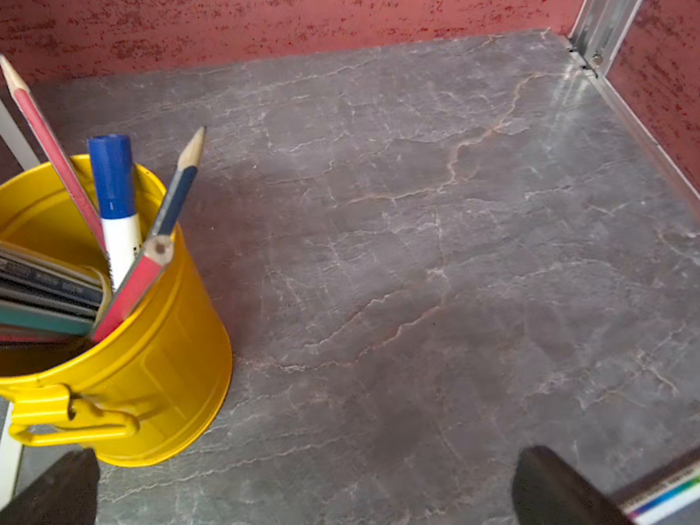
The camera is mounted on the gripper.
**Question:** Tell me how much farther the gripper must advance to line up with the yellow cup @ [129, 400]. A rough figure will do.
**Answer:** Approximately 6 centimetres.

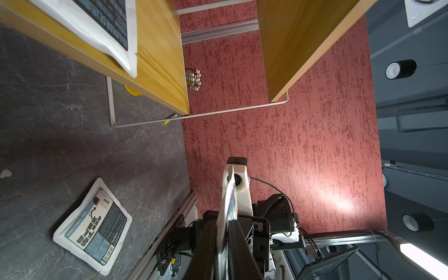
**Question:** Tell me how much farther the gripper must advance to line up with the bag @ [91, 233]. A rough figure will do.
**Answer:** Approximately 9 centimetres.

